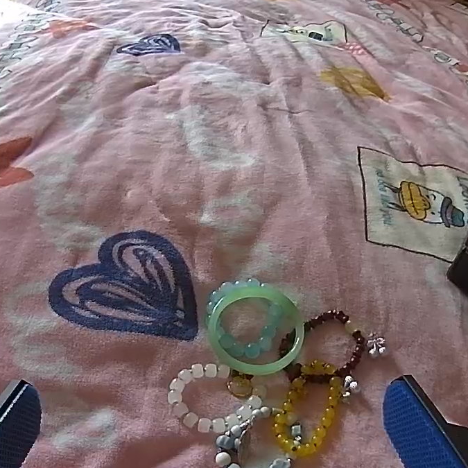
Is the navy heart @ (141, 286) narrow enough to fit between fingers with a 0.09m opening?

no

Centring the navy heart @ (141, 286) horizontally in the frame: does it need to travel right or left?

right

